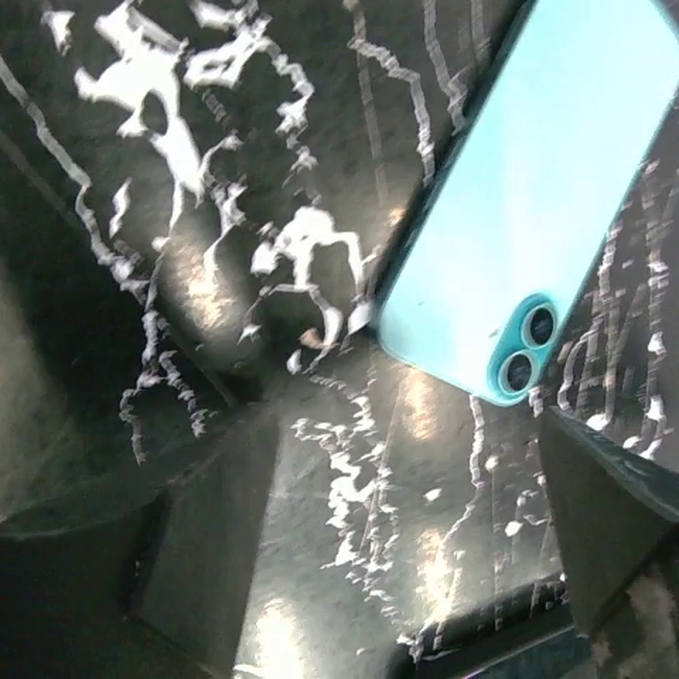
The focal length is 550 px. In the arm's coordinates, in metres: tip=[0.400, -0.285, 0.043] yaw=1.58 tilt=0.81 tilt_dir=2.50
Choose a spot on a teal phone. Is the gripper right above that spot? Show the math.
Teal phone: pixel (480, 286)
Spot straight below the gripper: (363, 386)
Error right in the image ≈ 0.037 m
Error up in the image ≈ 0.030 m
Image right, in the arm's axes = (cos(yaw), sin(yaw)) = (cos(1.58), sin(1.58)) = (-0.009, 1.000)
Image up, in the arm's axes = (-sin(yaw), cos(yaw)) = (-1.000, -0.009)
Move = error right * image right + error up * image up = 0.037 * (-0.009, 1.000) + 0.030 * (-1.000, -0.009) = (-0.030, 0.037) m
New position = tip + move = (0.400, -0.285) + (-0.030, 0.037) = (0.370, -0.248) m
Distance to move = sqrt((-0.030)^2 + 0.037^2) = 0.048 m
Lined up (within 0.02 m)? 0.048 >= 0.02, so no
